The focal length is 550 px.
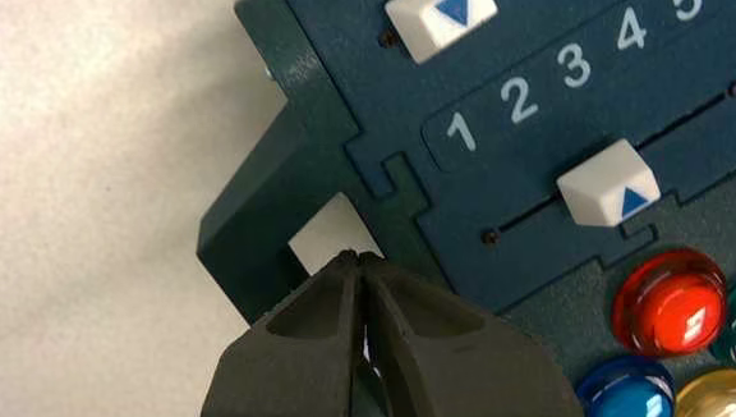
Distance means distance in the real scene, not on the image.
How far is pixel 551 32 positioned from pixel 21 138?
0.551 feet

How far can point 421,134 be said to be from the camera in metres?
0.116

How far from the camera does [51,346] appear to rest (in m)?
0.209

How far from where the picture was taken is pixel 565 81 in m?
0.119

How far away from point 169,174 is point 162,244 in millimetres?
28

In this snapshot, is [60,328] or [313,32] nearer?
[313,32]

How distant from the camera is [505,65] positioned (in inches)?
4.52

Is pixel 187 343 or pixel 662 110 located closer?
pixel 662 110

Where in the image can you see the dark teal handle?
[276,201]

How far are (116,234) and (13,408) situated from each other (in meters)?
0.088

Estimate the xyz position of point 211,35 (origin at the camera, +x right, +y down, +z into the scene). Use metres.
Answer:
(-0.053, -0.059, 0.180)

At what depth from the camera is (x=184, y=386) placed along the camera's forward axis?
0.755 ft

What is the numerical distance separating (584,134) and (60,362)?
20.5 cm

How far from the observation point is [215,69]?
184 mm

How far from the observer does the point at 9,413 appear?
21.5 cm

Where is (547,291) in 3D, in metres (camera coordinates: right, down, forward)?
(0.043, 0.019, 0.137)

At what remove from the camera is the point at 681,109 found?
0.418 feet

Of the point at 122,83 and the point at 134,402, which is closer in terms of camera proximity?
the point at 122,83
